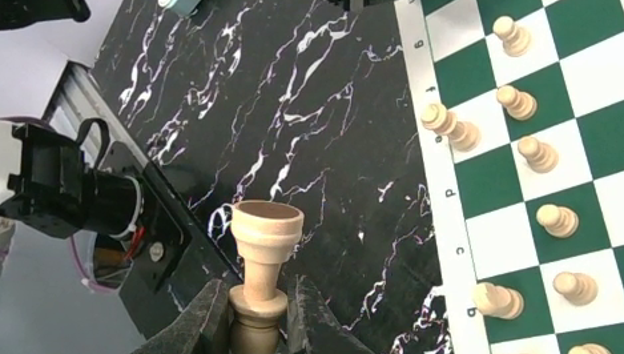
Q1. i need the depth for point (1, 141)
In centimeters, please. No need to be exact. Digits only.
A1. 47

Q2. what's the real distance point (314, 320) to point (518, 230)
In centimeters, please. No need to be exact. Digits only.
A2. 25

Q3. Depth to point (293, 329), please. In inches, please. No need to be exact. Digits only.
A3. 4

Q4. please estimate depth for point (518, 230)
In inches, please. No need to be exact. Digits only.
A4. 13

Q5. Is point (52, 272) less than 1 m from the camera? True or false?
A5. True

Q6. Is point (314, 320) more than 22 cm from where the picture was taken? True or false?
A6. False

